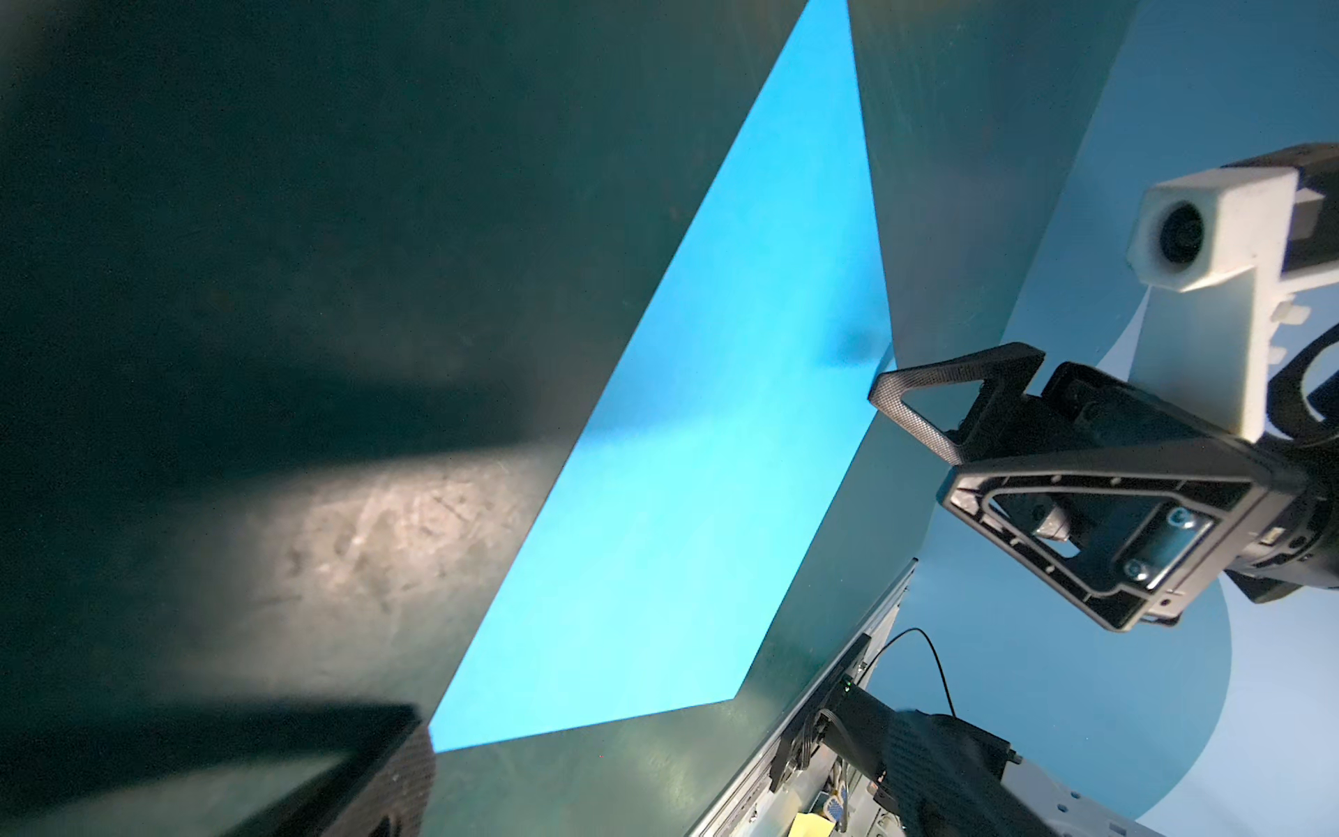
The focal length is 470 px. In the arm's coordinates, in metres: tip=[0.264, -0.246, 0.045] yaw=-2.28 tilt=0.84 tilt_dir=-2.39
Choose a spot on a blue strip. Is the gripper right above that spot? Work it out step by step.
Blue strip: at (662, 553)
Where the gripper would land: (554, 604)
Offset right in the picture ≈ 0.038 m
Offset up in the picture ≈ -0.011 m (measured in the arm's xy plane; from this camera angle, the point appears above the landing spot)
Picture right, in the arm's axes = (cos(yaw), sin(yaw)) = (cos(-2.28), sin(-2.28)) = (-0.651, -0.759)
Picture up, in the arm's axes = (-sin(yaw), cos(yaw)) = (0.759, -0.651)
Move = offset right · picture right + offset up · picture up = 0.038 · (-0.651, -0.759) + (-0.011) · (0.759, -0.651) = (-0.033, -0.022) m
Target = tip + move = (0.264, -0.246) + (-0.033, -0.022) = (0.231, -0.268) m
Length of the move = √((-0.033)² + (-0.022)²) = 0.040 m
Lined up (within 0.02 m)? 0.040 ≥ 0.02, so no
